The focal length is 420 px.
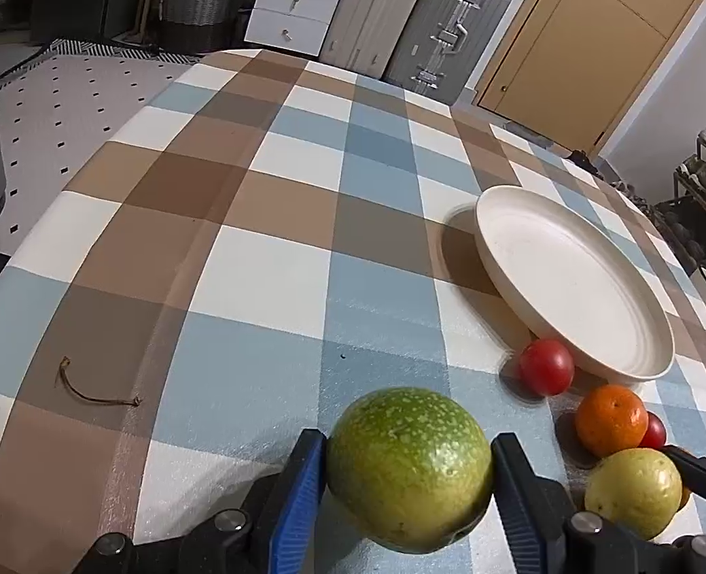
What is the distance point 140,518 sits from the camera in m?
0.12

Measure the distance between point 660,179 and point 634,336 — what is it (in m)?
2.22

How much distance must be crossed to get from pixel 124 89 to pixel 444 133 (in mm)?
1328

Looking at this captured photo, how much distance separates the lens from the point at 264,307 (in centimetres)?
19.9

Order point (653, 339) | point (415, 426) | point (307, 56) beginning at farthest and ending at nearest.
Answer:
point (307, 56) → point (653, 339) → point (415, 426)

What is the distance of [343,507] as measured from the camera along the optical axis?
4.13 inches

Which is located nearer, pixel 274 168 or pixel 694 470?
pixel 694 470

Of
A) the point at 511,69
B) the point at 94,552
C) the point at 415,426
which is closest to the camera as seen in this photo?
the point at 94,552

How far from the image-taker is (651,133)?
1923 mm

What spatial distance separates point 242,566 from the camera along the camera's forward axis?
6.6 cm

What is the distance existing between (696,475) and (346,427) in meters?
0.18

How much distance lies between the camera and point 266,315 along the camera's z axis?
0.641 ft

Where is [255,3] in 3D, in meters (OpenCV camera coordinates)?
(-0.456, -1.214, 1.460)

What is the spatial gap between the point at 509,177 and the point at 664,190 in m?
2.07

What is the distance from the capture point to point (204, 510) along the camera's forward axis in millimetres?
126

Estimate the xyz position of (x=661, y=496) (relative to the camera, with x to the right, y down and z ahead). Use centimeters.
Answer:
(13.4, 9.0, 13.0)

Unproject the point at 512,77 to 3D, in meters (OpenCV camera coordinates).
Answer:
(0.864, -1.232, 2.074)

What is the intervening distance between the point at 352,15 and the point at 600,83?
155.3cm

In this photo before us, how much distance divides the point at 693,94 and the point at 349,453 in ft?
8.75

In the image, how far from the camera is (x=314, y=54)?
163.3cm

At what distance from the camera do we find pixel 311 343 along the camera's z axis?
19.3cm

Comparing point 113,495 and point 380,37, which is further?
point 380,37

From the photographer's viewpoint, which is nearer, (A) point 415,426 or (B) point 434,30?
(A) point 415,426
